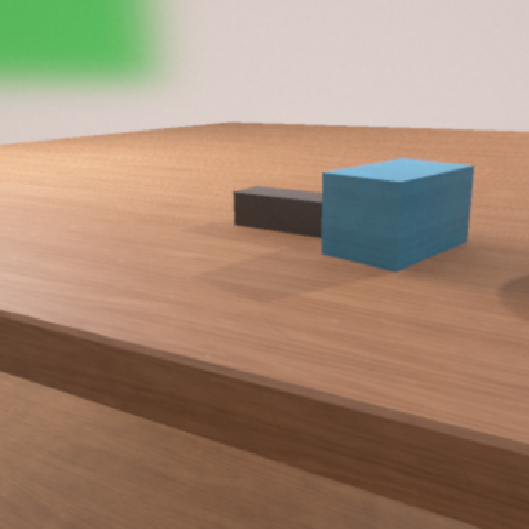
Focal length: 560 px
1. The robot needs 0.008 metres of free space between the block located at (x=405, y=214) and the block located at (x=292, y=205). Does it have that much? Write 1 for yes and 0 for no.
1
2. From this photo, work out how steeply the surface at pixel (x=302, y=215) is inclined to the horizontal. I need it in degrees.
90 deg.
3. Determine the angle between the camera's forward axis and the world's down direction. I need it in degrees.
72 deg.
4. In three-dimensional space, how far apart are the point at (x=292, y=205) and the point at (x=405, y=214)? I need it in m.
0.089 metres.
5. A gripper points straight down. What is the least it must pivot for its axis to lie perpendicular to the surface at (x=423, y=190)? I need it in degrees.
90 deg.
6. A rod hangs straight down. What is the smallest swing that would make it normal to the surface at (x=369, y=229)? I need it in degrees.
90 deg.
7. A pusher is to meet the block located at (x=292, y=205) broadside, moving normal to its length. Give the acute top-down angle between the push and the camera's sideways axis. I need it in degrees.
54 deg.
